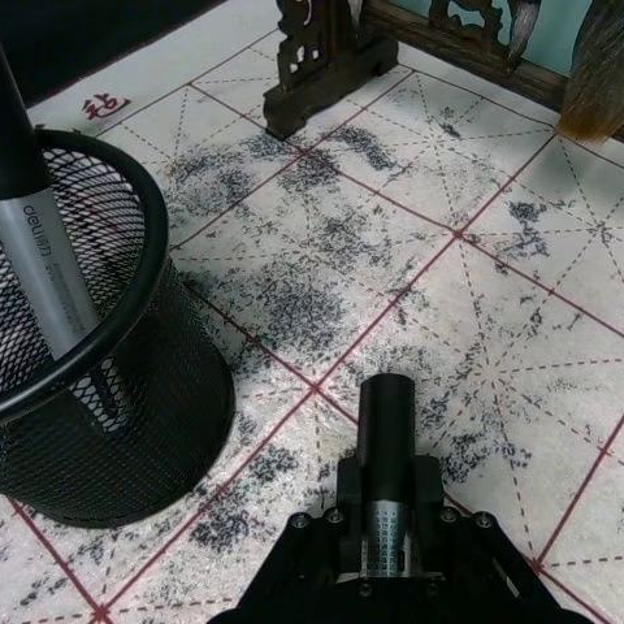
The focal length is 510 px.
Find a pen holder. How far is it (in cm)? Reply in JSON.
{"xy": [30, 441], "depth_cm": 11.3}
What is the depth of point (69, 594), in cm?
16.0
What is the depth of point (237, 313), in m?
0.217
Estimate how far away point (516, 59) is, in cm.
20.9
